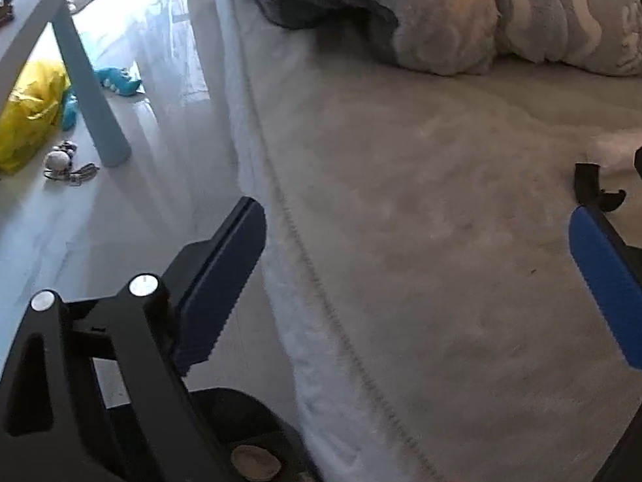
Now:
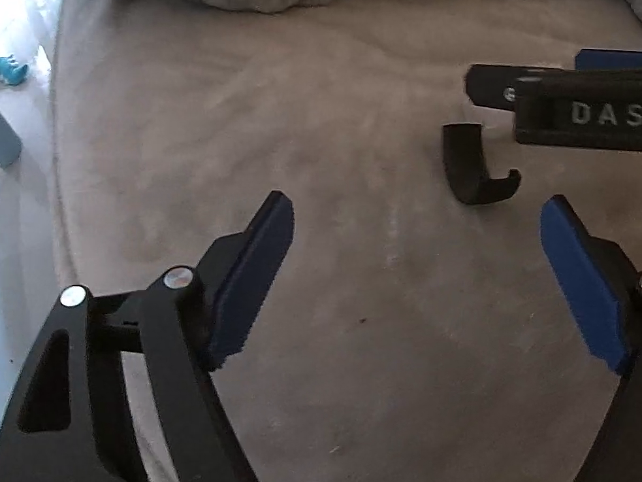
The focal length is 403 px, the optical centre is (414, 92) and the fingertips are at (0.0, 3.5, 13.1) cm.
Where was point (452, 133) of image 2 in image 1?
[580, 168]
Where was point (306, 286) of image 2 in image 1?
[493, 251]
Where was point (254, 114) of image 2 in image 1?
[453, 145]
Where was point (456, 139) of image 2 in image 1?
[582, 172]
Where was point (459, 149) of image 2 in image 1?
[585, 178]
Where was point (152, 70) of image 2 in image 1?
[364, 106]
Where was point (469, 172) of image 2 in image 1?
[592, 192]
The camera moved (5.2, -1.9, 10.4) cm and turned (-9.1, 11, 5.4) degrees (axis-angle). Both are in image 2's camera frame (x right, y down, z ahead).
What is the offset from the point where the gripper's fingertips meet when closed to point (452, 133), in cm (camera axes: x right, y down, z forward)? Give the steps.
Same point in image 1: (580, 168)
Lens distortion: too large to triangulate
Depth by eye ≈ 19.4 cm
Right of the camera = (x - centre x) * depth / focal length = (452 - 414) * 19.4 / 403 = 1.8 cm
Down from the camera = (y - centre y) * depth / focal length = (133 - 92) * 19.4 / 403 = 2.0 cm
From the fingertips = (right, down, depth) - fingertips = (1.8, 2.0, 19.4) - (0.0, 3.5, 13.1) = (1.8, -1.5, 6.3) cm
Would the fingertips close on that exact spot? no
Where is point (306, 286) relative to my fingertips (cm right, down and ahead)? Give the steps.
Same point in image 1: (493, 251)
Lens distortion: too large to triangulate
Depth by eye ≈ 13.3 cm
Right of the camera ≈ -4.0 cm
Down from the camera ≈ 7.2 cm
From the fingertips = (right, down, depth) - fingertips = (-4.0, 7.2, 13.3) - (0.0, 3.5, 13.1) = (-4.0, 3.7, 0.2) cm
Would the fingertips close on that exact spot? no
